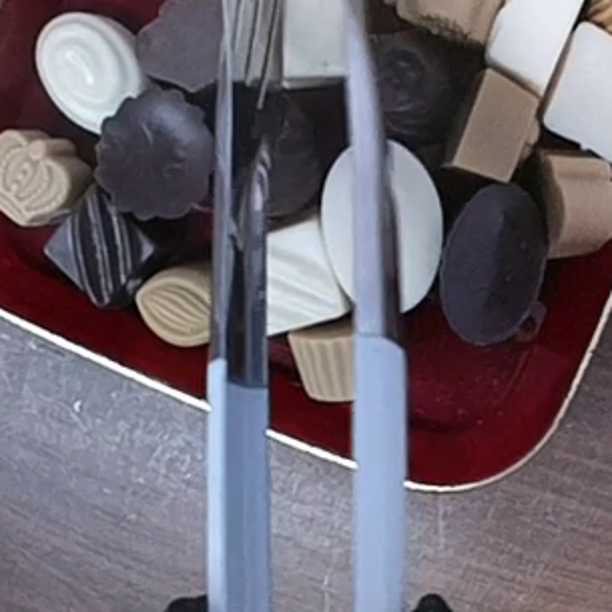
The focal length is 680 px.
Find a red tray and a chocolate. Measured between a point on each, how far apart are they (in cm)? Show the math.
Red tray: pixel (490, 406), depth ≈ 16.9 cm
Chocolate: pixel (494, 251), depth ≈ 14.8 cm
Offset in the image plane ≈ 4.0 cm
Depth offset = 16.9 - 14.8 = 2.1 cm
Total distance = √(offset in the image plane² + depth offset²) = √(4.0² + 2.1²) = 4.5 cm
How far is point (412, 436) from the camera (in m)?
0.170
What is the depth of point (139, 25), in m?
0.169
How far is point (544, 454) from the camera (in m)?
0.172
